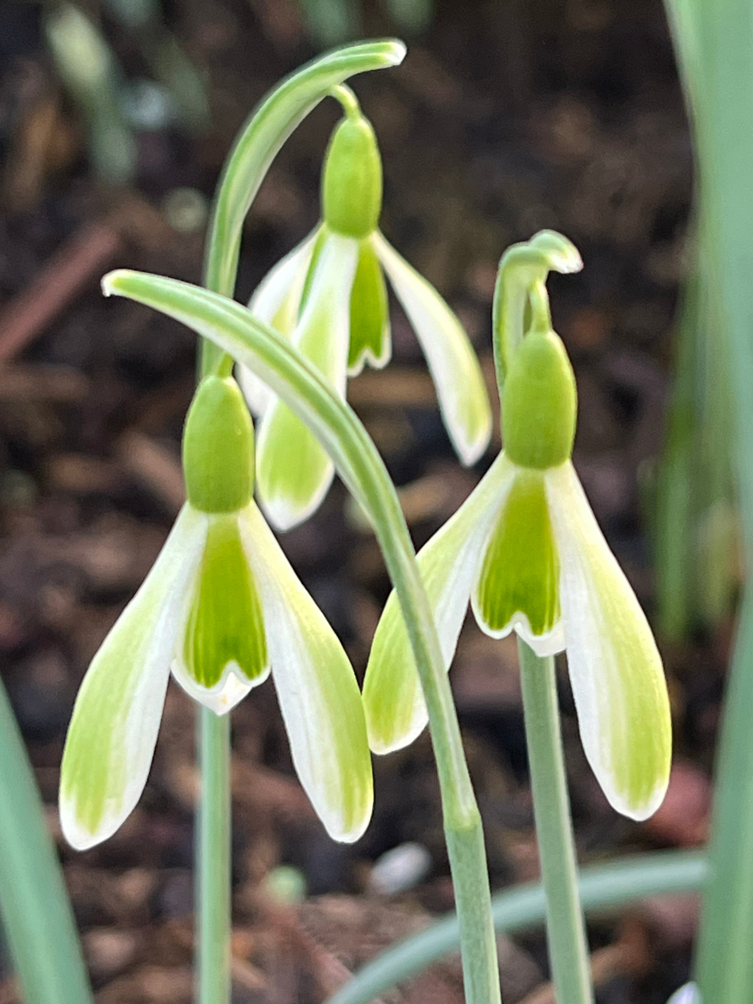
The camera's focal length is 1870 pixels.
Let me check the distance from the inner segment with green marking located at (225, 610) to the spot at (299, 695). -> Estimated: 0.3 inches.
depth of the drooping flower head located at (540, 588) -> 5.1 inches from the camera.
What's the front-to-back distance from the spot at (299, 695) to the spot at (752, 714), relative to the camera? -> Around 1.2 inches, I think.
Depth reading at the inner segment with green marking located at (225, 610)? -> 5.2 inches, roughly.
Estimate the camera's range to the spot at (502, 605). -> Around 5.2 inches.
